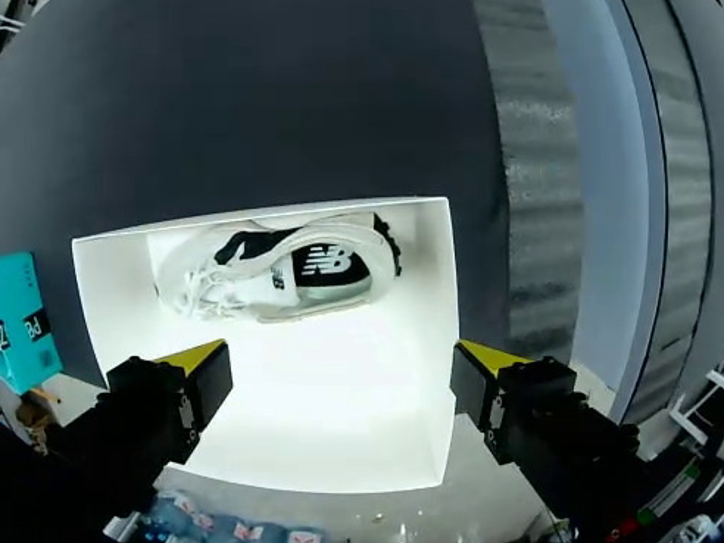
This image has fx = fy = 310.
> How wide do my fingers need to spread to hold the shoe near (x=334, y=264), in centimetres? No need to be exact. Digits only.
9
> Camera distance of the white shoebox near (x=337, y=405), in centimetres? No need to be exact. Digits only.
38
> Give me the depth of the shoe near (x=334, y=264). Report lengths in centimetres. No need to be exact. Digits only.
32
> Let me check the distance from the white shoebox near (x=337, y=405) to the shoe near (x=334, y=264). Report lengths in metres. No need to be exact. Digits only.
0.22
